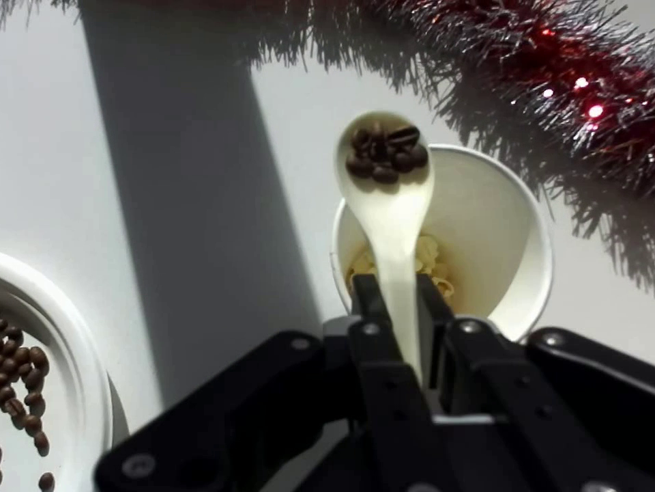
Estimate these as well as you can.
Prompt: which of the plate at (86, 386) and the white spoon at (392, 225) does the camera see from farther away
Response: the plate

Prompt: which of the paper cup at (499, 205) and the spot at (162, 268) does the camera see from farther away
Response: the spot at (162, 268)

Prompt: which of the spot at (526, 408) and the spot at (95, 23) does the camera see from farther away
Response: the spot at (95, 23)

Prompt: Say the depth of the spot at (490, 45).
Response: 33.1 cm

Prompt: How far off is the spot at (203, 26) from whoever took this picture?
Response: 34.8 cm

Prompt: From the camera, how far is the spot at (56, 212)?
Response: 31.0 cm

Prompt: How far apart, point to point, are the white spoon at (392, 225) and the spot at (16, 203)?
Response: 26.3 cm

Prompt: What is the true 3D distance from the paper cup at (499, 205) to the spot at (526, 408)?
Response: 12.4 cm

